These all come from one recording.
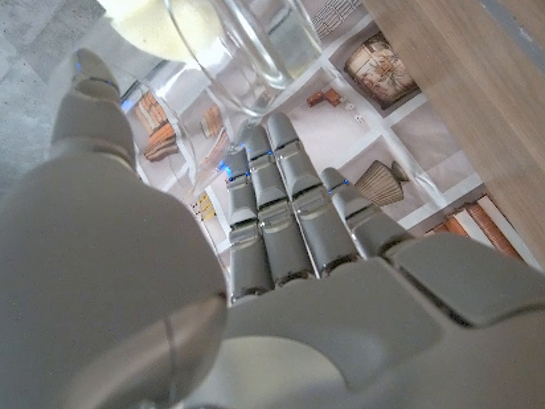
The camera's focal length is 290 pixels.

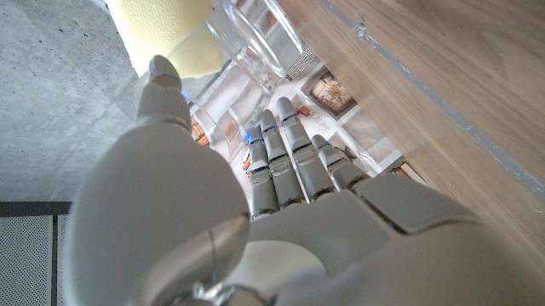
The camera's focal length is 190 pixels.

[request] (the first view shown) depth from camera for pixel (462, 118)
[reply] The camera is 42.1 cm from pixel (462, 118).
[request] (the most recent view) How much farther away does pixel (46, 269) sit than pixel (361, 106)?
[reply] Something like 43.5 cm.
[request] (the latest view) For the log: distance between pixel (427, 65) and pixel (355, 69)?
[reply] Close to 20.4 cm.
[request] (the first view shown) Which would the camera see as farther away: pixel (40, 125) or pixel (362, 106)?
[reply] pixel (40, 125)
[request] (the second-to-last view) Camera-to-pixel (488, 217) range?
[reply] 45.6 cm or so.
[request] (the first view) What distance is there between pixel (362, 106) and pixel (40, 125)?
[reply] Roughly 107.8 cm in a straight line.
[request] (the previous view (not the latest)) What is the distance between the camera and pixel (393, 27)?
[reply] The camera is 49.0 cm from pixel (393, 27).
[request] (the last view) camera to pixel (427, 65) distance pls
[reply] 20.7 cm from the camera.
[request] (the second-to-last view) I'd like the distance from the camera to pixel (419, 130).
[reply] It's about 51.1 cm away.
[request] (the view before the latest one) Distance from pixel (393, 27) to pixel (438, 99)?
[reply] I'd say 13.2 cm.
